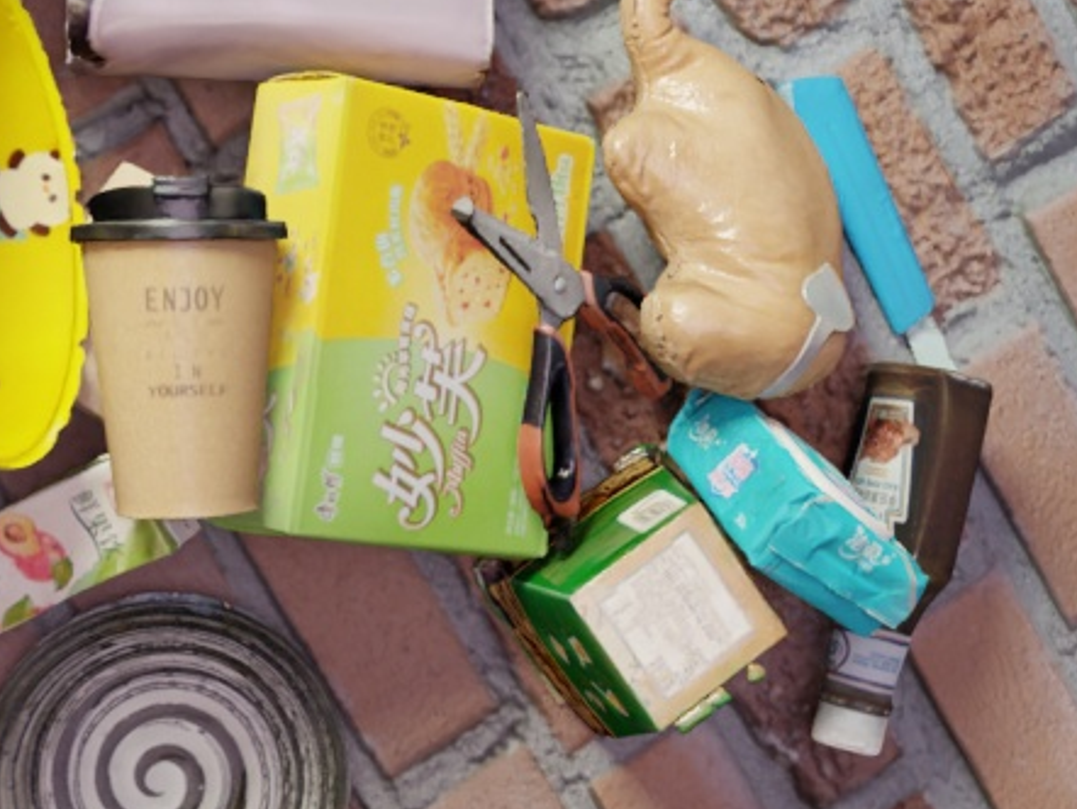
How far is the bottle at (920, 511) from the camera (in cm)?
112.5
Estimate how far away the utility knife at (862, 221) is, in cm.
116.2
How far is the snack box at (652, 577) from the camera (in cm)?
108.1
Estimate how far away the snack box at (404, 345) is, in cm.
104.4
